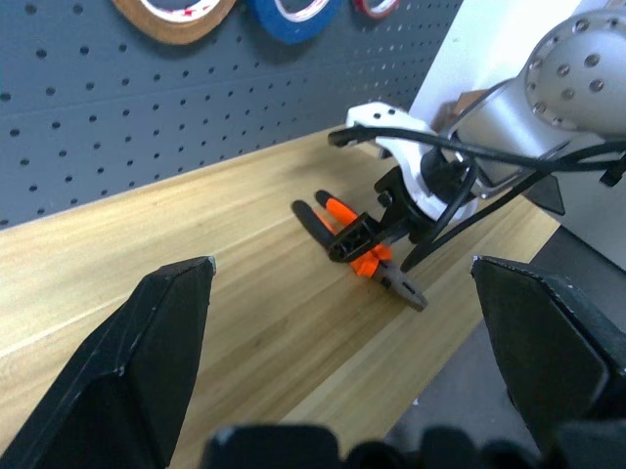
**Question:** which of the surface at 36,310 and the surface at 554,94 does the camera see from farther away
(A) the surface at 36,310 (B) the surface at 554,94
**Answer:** (A)

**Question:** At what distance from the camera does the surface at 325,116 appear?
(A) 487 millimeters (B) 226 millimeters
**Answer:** (A)

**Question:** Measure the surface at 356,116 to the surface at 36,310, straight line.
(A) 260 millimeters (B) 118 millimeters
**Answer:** (A)

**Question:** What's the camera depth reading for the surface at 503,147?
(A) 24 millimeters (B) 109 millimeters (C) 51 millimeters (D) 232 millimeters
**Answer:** (D)

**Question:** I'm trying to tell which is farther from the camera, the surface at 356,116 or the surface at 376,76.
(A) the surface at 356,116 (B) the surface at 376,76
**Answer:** (B)

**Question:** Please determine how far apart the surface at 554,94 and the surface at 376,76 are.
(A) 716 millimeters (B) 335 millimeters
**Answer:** (B)

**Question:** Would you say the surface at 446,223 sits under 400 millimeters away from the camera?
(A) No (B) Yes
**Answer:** (B)

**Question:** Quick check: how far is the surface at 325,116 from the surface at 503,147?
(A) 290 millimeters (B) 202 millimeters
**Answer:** (A)

